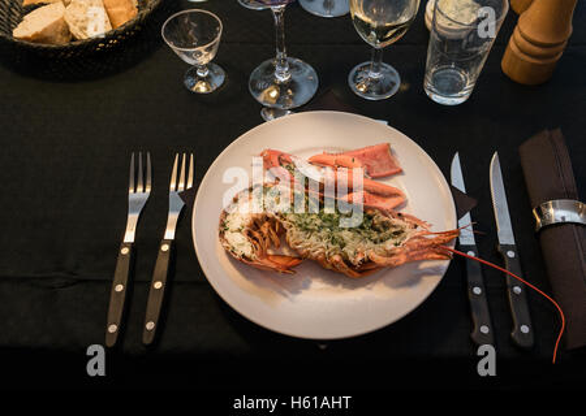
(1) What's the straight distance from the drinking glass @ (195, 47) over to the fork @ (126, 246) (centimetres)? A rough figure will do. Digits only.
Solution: 28
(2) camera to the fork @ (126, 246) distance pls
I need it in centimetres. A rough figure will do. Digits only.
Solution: 73
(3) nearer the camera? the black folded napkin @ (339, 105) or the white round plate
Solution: white round plate
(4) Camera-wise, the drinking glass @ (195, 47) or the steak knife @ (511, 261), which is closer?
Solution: steak knife
